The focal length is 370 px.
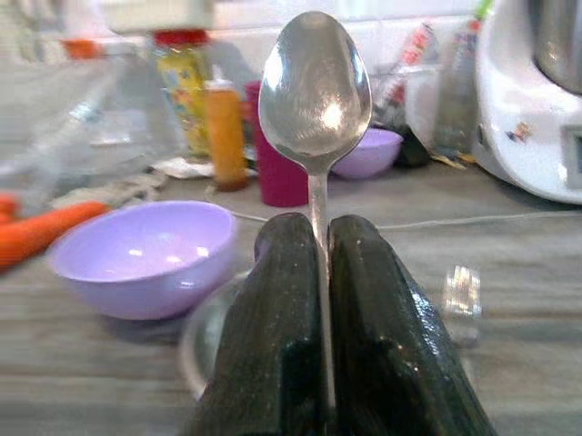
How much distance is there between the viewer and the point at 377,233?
88 mm

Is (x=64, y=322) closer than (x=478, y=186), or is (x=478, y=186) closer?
(x=64, y=322)

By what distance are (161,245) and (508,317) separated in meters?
0.29

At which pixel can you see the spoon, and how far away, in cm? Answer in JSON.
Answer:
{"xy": [316, 91], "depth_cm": 12.2}

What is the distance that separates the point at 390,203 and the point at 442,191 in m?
0.09

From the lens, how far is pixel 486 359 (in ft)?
0.78

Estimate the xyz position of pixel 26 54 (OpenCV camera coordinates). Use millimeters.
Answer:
(-558, -335, 782)

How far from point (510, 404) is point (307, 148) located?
0.20m

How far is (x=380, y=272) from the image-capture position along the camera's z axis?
69 mm

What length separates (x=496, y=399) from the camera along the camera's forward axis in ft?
0.69

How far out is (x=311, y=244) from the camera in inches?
3.24

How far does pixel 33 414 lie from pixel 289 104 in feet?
0.79

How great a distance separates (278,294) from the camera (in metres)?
0.06

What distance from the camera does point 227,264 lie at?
0.29 metres

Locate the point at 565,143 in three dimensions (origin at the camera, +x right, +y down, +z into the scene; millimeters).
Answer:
(331, -83, 441)

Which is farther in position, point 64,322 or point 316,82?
point 64,322

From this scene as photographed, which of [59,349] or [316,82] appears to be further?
[59,349]

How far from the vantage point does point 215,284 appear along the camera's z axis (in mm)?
282
